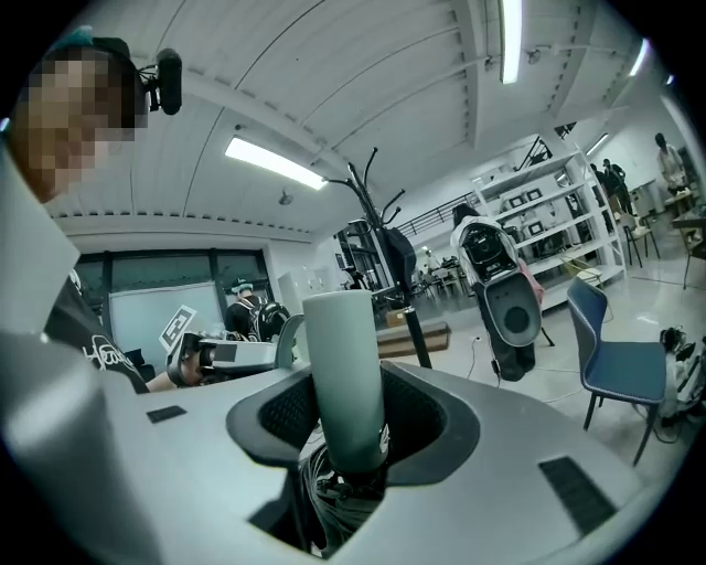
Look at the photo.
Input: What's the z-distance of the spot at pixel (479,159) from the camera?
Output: ~219 cm
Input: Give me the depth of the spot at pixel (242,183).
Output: ~170 cm
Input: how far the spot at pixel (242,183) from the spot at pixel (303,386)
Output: ~248 cm
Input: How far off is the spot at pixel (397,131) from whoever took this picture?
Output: ~166 cm
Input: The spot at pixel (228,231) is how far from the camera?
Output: ~225 cm
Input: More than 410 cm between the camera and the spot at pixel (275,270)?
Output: nope
